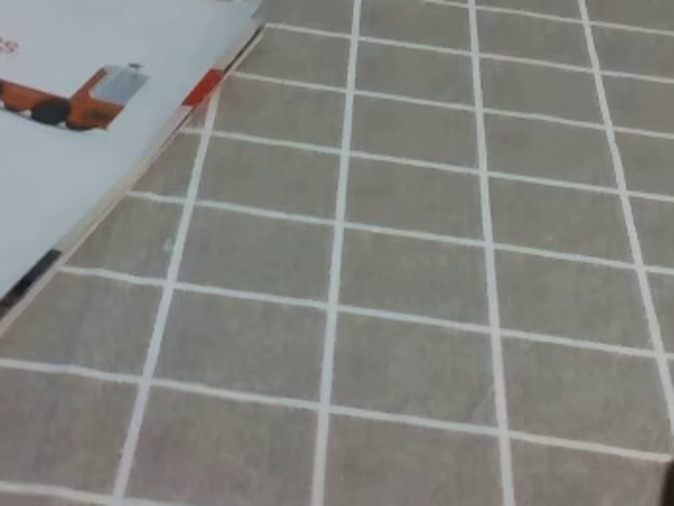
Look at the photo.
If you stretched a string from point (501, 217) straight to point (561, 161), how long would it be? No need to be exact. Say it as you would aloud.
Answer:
Four centimetres
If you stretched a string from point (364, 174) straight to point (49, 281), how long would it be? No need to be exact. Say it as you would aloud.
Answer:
Twelve centimetres
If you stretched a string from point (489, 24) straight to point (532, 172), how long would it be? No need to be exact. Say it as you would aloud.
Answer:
Ten centimetres
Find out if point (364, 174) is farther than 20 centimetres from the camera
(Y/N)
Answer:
Y
